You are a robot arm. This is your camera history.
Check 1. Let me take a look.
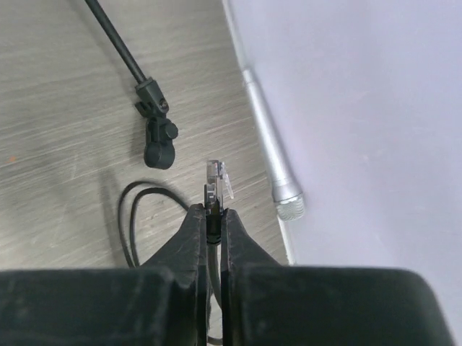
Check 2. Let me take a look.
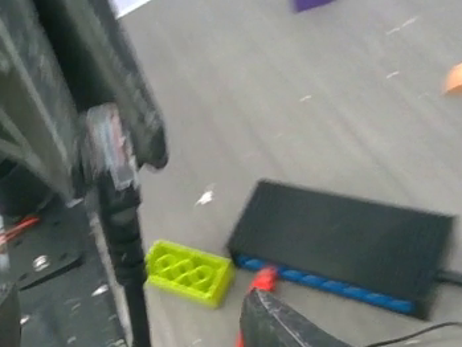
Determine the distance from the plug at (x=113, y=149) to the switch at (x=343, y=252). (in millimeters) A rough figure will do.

In the real scene, the plug at (x=113, y=149) and the switch at (x=343, y=252) are separated by 292 mm, point to point.

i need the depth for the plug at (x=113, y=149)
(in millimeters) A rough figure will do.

From the viewpoint of this photo, the plug at (x=113, y=149) is 124 mm away.

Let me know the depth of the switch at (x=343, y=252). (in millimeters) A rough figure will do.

The depth of the switch at (x=343, y=252) is 392 mm.

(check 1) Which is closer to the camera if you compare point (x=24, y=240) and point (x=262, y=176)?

Of point (x=24, y=240) and point (x=262, y=176), nearest the camera position is point (x=24, y=240).

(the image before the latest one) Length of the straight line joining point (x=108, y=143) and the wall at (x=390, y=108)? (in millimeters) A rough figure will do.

Measured in 3D, the distance from point (x=108, y=143) to the wall at (x=390, y=108) is 293 mm.

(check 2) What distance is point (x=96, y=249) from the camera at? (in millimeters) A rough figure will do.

From the lens, point (x=96, y=249) is about 480 mm away.

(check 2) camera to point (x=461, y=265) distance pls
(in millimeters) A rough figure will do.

By my estimate, point (x=461, y=265) is 394 mm from the camera.

